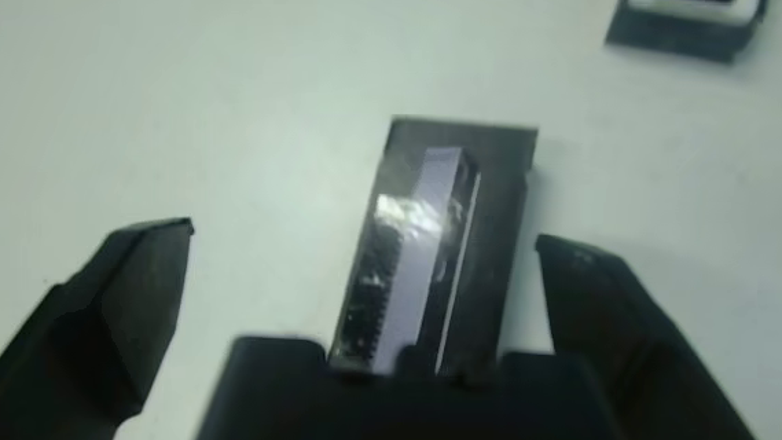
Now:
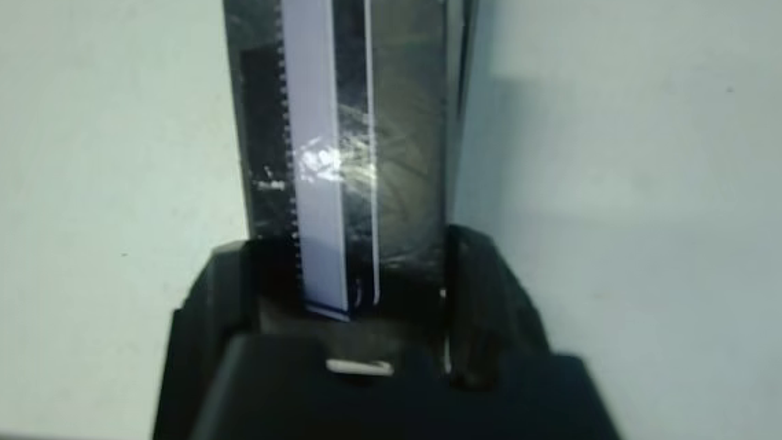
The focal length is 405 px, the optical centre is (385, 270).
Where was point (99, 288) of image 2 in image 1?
[381, 70]
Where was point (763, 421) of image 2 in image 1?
out of view
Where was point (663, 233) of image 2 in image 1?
out of view
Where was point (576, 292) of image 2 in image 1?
out of view
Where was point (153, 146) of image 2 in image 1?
out of view
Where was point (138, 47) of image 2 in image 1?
out of view
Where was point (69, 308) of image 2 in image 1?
[351, 82]
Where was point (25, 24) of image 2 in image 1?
out of view
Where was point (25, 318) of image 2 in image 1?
[308, 85]
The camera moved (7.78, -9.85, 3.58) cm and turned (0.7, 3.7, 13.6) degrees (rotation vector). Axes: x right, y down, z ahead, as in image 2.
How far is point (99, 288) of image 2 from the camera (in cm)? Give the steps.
Match in image 1: (381, 70)
Lens distortion: small
With the camera's turn undone = (381, 70) rotated by (-0.7, -3.7, -13.6) degrees = (309, 84)
Shift in x = 309 − 99 = 210 px
Pixels from centre = 309 − 385 = -76 px
Depth = (focal length × move right − pixels from centre × move ahead) / shift = (405 × 7.78 − (-76) × 3.58) / 210 = (3150.9 − (-272.08)) / 210 = 3422.98 / 210 = 16.3 cm
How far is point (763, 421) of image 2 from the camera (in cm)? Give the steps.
Match in image 1: out of view, so can't triangulate
Depth ≈ 11.1 cm
